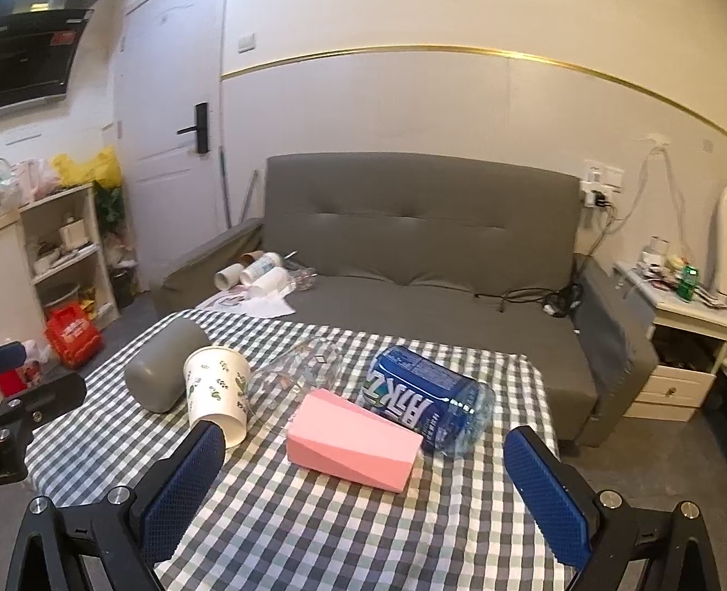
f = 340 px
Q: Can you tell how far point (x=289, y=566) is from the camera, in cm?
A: About 17.3 cm.
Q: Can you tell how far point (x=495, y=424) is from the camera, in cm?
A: About 30.4 cm.
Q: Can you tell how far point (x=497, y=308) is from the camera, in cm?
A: About 97.1 cm.
